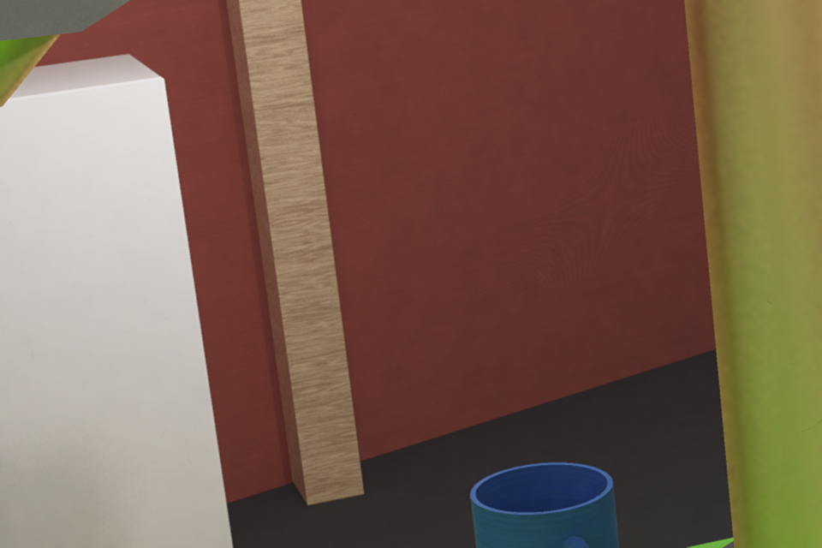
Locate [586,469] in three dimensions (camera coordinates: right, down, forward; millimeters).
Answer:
(107, 119, 1062)

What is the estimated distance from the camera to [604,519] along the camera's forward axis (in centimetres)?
101.4

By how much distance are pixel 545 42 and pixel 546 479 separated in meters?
3.51

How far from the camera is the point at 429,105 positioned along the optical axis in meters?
4.34

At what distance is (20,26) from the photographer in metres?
0.48

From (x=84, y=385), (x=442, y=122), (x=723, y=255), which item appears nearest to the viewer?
(x=723, y=255)

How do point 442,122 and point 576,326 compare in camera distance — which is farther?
point 576,326

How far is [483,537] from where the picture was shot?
1023 mm

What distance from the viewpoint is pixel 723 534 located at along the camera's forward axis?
3.65 metres

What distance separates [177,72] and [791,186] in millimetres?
3482

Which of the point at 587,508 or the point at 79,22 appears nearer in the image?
the point at 79,22

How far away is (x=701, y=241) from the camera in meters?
4.88

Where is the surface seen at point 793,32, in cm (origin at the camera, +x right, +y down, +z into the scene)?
(12.3, -7.8, 56.3)

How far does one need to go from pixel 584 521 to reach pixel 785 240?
1.473 ft

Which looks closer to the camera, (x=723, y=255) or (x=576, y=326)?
(x=723, y=255)

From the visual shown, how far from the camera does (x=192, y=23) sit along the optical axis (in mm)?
3972

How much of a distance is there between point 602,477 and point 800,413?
0.46 meters

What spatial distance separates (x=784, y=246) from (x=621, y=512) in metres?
3.32

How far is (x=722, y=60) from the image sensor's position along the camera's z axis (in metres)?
0.58

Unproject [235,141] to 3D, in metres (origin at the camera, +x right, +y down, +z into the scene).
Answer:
(-0.409, -0.308, 4.070)

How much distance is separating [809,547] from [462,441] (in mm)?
3837

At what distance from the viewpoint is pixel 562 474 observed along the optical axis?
1074 millimetres

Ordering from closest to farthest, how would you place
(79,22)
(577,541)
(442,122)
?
(79,22) < (577,541) < (442,122)
